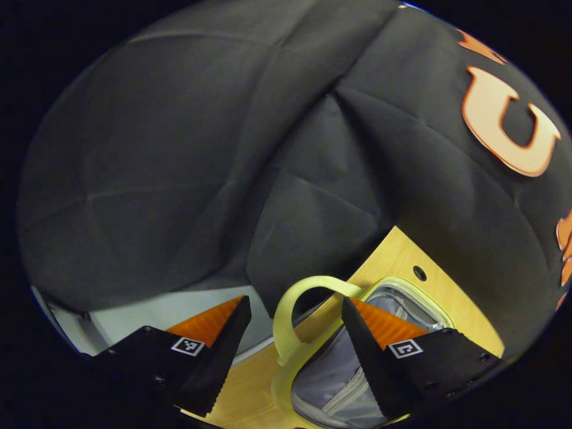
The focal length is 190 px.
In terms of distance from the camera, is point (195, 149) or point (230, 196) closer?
point (195, 149)

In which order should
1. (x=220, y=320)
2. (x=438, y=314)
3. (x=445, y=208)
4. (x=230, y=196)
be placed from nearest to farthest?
(x=220, y=320)
(x=438, y=314)
(x=445, y=208)
(x=230, y=196)

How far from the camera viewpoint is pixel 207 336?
0.241 feet

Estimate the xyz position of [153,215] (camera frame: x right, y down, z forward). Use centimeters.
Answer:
(-38.2, 0.1, 45.3)

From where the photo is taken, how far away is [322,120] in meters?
0.52

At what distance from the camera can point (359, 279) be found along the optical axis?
1.093ft

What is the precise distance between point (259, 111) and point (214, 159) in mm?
185

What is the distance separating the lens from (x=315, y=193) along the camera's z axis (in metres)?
0.62

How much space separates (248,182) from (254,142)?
14.8 cm

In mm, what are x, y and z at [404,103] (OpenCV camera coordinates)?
(313, -346, 359)

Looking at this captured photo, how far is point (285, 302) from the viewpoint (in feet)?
0.66

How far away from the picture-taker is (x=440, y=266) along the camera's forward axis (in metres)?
0.46

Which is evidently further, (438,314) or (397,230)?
(397,230)

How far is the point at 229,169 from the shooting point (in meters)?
0.51

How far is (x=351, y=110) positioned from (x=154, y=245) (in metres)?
0.80

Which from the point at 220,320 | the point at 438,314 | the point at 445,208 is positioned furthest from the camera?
the point at 445,208

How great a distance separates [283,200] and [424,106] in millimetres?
563

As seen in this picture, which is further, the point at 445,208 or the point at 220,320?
the point at 445,208

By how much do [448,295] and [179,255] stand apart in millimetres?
930

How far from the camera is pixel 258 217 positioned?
0.72 metres

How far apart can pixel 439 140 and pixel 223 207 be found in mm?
676

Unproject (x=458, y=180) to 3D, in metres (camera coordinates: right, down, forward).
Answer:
(0.450, -0.105, 0.341)

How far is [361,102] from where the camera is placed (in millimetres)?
446
